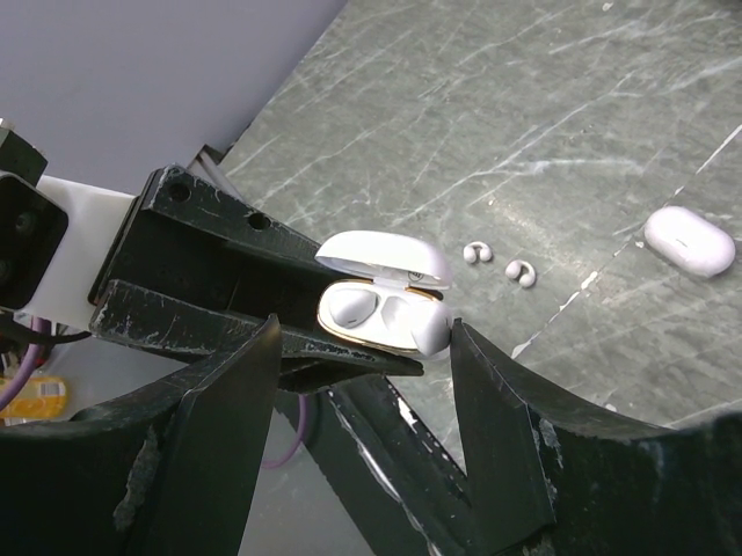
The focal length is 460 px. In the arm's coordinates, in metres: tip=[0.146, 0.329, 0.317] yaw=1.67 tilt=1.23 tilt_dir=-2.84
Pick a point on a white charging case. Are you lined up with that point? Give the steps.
White charging case: at (395, 265)
Where the gripper would land, going straight down: (390, 340)
Gap right in the picture ≈ 0.010 m
Gap up in the picture ≈ 0.022 m
Picture right, in the arm's axes = (cos(yaw), sin(yaw)) = (cos(1.67), sin(1.67)) = (-0.099, 0.995)
Picture up, in the arm's axes = (-sin(yaw), cos(yaw)) = (-0.995, -0.099)
Move = gap right × picture right + gap up × picture up = 0.010 × (-0.099, 0.995) + 0.022 × (-0.995, -0.099) = (-0.023, 0.008) m
Goal = tip + move = (0.146, 0.329) + (-0.023, 0.008) = (0.123, 0.337) m
Length of the move = √((-0.023)² + 0.008²) = 0.024 m
Lined up (within 0.02 m)? 0.024 ≥ 0.02, so no
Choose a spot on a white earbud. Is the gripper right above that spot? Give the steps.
White earbud: at (522, 271)
Where the gripper would land, going straight down: (390, 340)
Gap right in the picture ≈ -0.008 m (as if seen from straight overhead; perspective puts the point's pixel right of the landing spot)
Gap up in the picture ≈ 0.106 m
Picture right, in the arm's axes = (cos(yaw), sin(yaw)) = (cos(1.67), sin(1.67)) = (-0.099, 0.995)
Picture up, in the arm's axes = (-sin(yaw), cos(yaw)) = (-0.995, -0.099)
Move = gap right × picture right + gap up × picture up = -0.008 × (-0.099, 0.995) + 0.106 × (-0.995, -0.099) = (-0.105, -0.018) m
Goal = tip + move = (0.146, 0.329) + (-0.105, -0.018) = (0.041, 0.311) m
Length of the move = √((-0.105)² + (-0.018)²) = 0.107 m
Lined up (within 0.02 m)? 0.107 ≥ 0.02, so no
